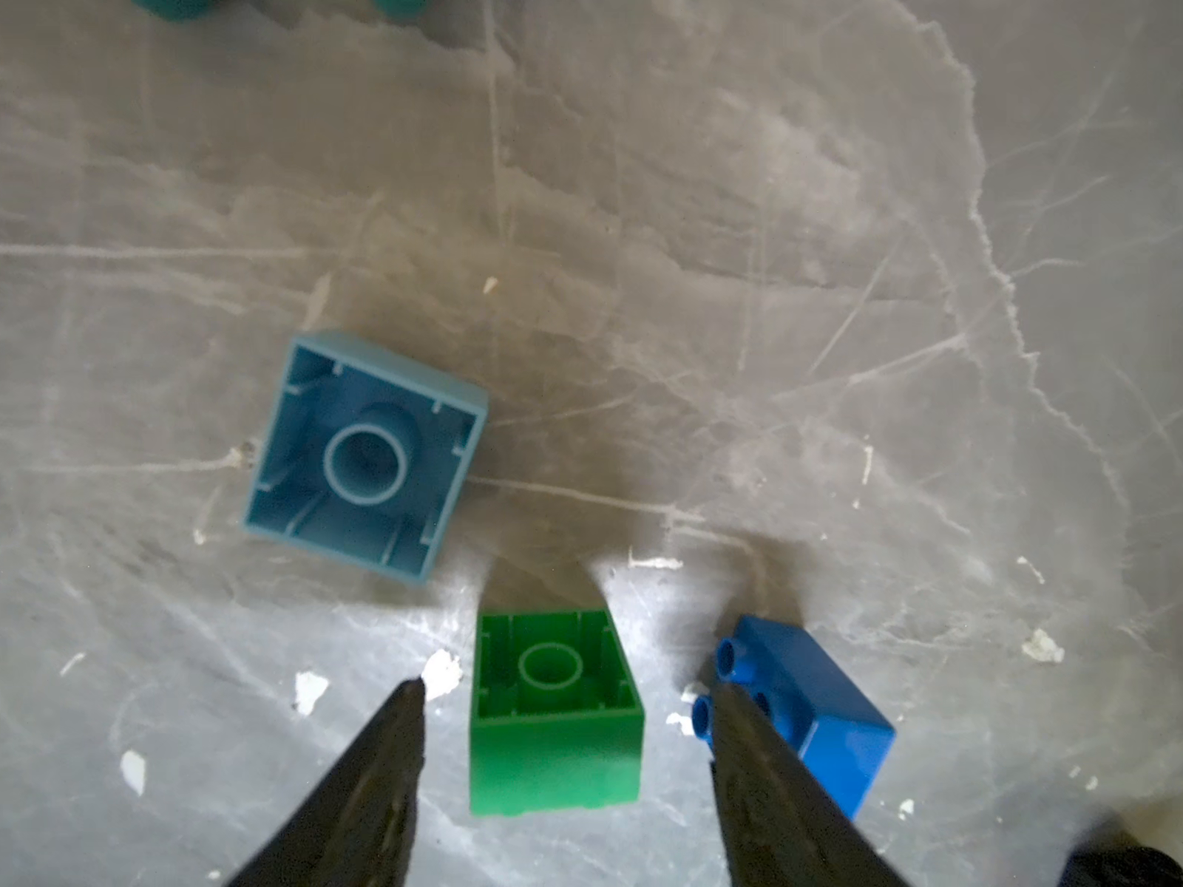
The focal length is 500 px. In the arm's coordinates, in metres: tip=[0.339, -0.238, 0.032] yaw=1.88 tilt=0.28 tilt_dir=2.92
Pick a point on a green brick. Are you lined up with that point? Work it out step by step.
Green brick: pixel (559, 715)
Going straight down, the gripper lands at: (560, 710)
Offset right in the image ≈ -0.001 m
Offset up in the image ≈ 0.001 m
Image right, in the arm's axes = (cos(yaw), sin(yaw)) = (cos(1.88), sin(1.88)) = (-0.304, 0.953)
Image up, in the arm's axes = (-sin(yaw), cos(yaw)) = (-0.953, -0.304)
Move = offset right · image right + offset up · image up = -0.001 · (-0.304, 0.953) + 0.001 · (-0.953, -0.304) = (-0.001, -0.001) m
Goal = tip + move = (0.339, -0.238) + (-0.001, -0.001) = (0.338, -0.239) m
Distance to move = √((-0.001)² + (-0.001)²) = 0.001 m
Lined up (within 0.02 m)? 0.001 < 0.02, so yes
